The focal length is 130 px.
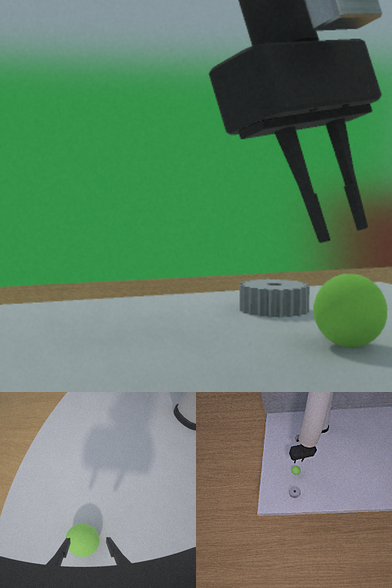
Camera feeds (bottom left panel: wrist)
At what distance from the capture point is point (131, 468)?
22.0 centimetres

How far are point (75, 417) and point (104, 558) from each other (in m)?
0.304

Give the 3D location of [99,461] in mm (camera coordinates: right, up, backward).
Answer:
(4, 53, -228)

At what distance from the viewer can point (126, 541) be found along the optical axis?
0.187 metres

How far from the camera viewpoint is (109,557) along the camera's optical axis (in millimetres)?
182

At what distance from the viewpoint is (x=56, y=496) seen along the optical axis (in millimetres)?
216

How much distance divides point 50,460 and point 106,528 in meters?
0.170

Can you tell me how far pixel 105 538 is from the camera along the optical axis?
0.628ft

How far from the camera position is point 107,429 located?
0.248 m

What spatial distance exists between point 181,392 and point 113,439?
375 millimetres

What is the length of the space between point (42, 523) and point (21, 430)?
1.471 meters

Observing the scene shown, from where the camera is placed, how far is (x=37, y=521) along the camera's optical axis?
206 mm

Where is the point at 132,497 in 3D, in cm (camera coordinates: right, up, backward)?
(5.9, -1.3, -20.6)

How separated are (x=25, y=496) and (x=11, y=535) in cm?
9.0

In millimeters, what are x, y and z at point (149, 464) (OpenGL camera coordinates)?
(97, 47, -220)

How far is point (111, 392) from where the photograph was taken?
0.952ft

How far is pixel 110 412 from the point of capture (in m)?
0.263
